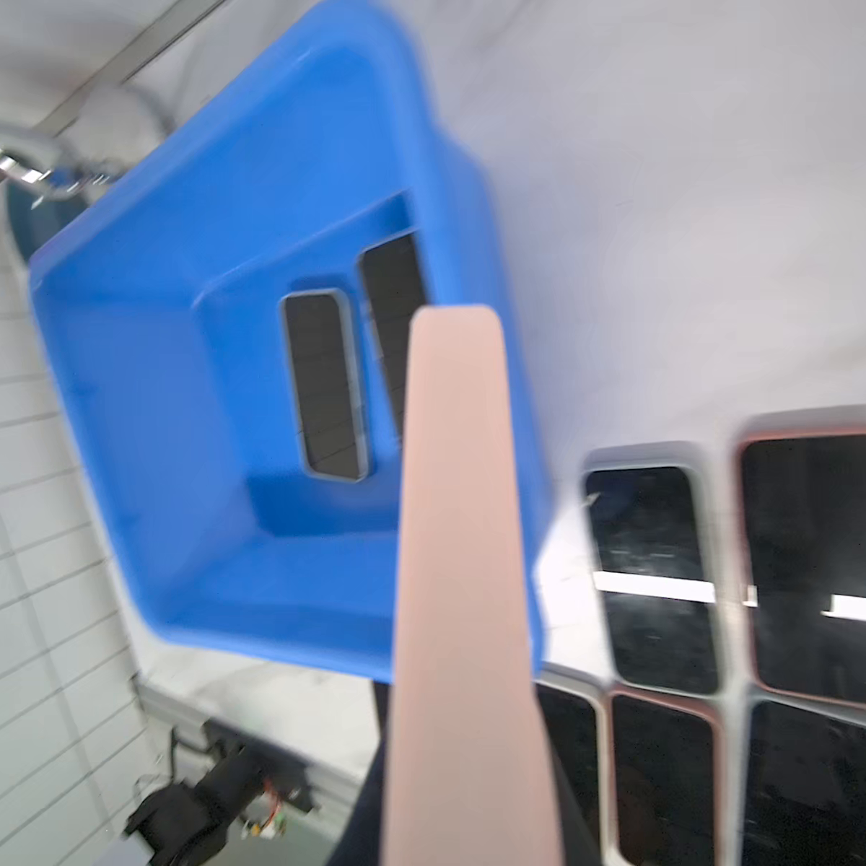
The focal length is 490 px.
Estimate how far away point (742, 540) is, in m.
0.281
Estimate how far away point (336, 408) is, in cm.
41.0
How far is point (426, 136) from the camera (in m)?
0.195
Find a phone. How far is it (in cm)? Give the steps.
Location: (817, 482)
Edge pixels: (816, 435), (822, 697)
Size in pixels = √((822 − 816)² + (697 − 435)²) = 262 px
Physical size ≈ 14.5 cm
Distance from the camera = focal length × physical size ÷ size in pixels = 490 × 14.5 ÷ 262 = 27.1 cm
